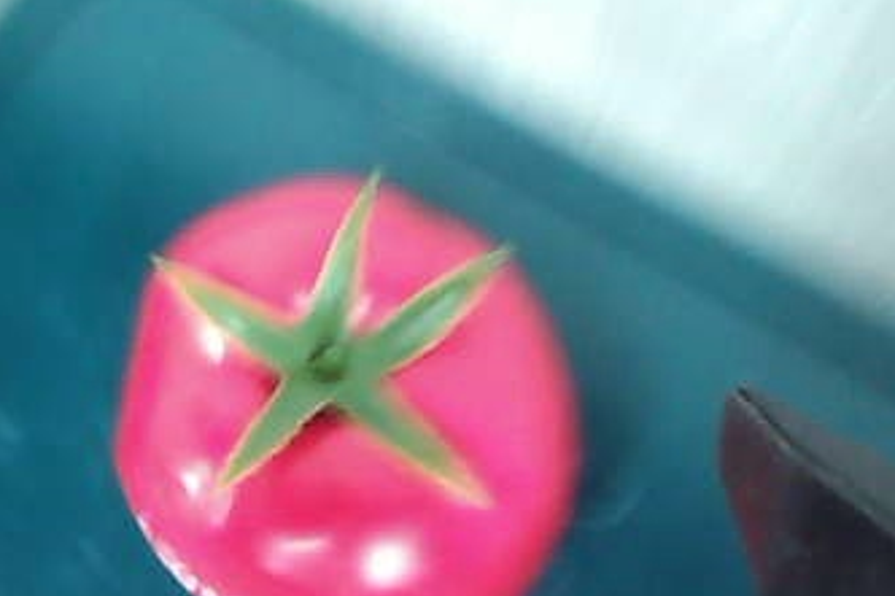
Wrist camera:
How far is the green star-shaped calyx near (332, 351) from my fingertips? (Unit: meters) Roughly is fine. Just the number.
0.07
